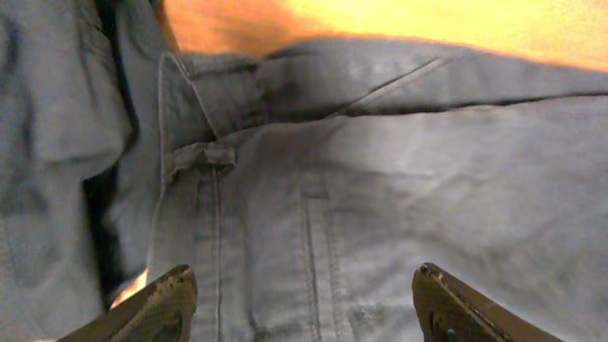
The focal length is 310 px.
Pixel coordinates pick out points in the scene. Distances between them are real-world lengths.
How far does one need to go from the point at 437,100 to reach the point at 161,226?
8.90 inches

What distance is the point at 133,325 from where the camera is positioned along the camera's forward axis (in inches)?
2.51

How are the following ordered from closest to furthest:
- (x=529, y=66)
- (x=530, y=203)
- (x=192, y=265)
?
(x=192, y=265) < (x=530, y=203) < (x=529, y=66)

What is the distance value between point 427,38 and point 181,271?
0.266 metres

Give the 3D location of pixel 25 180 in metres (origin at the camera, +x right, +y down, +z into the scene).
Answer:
(-0.118, 0.004, 0.128)

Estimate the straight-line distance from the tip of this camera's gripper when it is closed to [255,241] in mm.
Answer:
103

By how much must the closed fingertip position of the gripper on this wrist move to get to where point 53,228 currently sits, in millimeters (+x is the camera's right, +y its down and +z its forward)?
(-108, -9, 36)

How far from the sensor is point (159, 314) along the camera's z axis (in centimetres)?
7.4

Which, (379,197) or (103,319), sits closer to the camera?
(103,319)

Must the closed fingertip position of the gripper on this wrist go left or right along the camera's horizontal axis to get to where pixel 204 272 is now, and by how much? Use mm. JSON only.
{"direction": "left", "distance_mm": 57}

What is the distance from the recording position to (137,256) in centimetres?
16.5

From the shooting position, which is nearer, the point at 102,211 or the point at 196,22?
the point at 102,211

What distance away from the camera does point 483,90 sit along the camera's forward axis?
270mm

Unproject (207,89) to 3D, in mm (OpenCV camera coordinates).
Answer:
(-68, -56, 210)

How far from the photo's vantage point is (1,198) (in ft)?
0.400

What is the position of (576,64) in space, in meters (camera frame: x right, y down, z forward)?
(0.268, -0.107, 0.304)

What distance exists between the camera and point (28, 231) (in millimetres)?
126

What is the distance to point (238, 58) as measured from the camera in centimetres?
21.8

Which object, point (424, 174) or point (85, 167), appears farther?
point (424, 174)

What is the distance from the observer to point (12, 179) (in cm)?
12.6

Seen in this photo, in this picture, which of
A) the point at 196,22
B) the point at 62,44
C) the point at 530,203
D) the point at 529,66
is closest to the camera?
the point at 62,44

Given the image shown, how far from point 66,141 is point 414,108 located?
0.751ft

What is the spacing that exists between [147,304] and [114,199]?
111 mm

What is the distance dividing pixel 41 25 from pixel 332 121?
0.168 m

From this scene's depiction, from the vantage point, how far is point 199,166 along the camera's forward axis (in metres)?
0.194

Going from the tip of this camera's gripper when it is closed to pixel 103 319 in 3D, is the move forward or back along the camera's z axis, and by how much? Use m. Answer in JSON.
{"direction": "back", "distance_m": 0.034}

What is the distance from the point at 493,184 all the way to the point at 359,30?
0.163 metres
